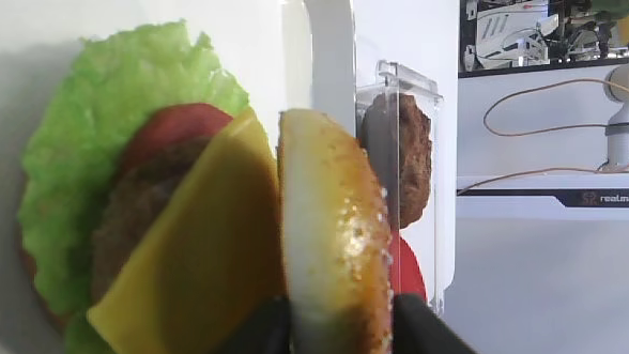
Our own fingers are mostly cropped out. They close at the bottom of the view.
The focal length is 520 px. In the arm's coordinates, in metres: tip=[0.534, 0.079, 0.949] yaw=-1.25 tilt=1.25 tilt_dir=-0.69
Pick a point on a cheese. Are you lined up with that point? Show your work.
Cheese: at (198, 258)
Spot straight below the gripper: (109, 348)
Error right in the picture ≈ -0.004 m
Error up in the picture ≈ 0.022 m
Picture right, in the arm's axes = (cos(yaw), sin(yaw)) = (cos(-1.25), sin(-1.25)) = (0.315, -0.949)
Picture up, in the arm's axes = (-sin(yaw), cos(yaw)) = (0.949, 0.315)
Move = error right × picture right + error up × picture up = -0.004 × (0.315, -0.949) + 0.022 × (0.949, 0.315) = (0.020, 0.011) m
Target = tip + move = (0.534, 0.079) + (0.020, 0.011) = (0.554, 0.090) m
Length of the move = √(0.020² + 0.011²) = 0.023 m
Lined up (within 0.02 m)? 0.023 ≥ 0.02, so no
